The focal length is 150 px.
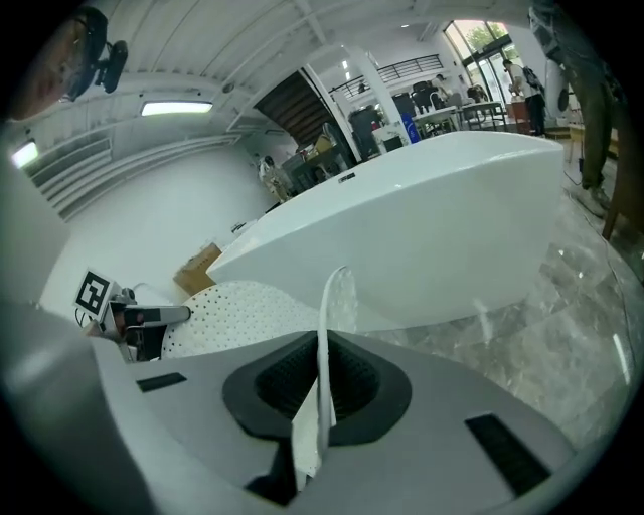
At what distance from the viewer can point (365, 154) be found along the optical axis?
276.6 centimetres

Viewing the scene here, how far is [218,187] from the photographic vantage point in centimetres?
301.8

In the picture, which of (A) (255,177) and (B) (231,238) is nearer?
(B) (231,238)

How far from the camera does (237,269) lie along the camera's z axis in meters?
0.571

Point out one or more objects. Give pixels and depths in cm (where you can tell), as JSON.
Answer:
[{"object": "tub", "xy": [423, 232], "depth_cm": 30.1}, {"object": "mat", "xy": [324, 393]}]

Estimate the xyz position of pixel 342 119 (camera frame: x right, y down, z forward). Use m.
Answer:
(0.504, -2.795, 2.489)

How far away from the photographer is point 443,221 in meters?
0.271

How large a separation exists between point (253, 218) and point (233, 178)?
1.207 m

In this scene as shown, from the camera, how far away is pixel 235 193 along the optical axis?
343.0cm

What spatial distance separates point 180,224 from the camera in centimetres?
216.5

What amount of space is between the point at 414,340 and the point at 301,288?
50.5 cm

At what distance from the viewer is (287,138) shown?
5.103 meters

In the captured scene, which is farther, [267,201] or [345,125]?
[267,201]

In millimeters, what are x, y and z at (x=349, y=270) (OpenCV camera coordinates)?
(89, 43, 425)

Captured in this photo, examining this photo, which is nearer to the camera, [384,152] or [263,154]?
[384,152]

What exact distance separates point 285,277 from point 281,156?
20.146 feet

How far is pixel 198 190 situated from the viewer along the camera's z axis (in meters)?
2.565

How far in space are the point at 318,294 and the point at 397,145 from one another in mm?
2681
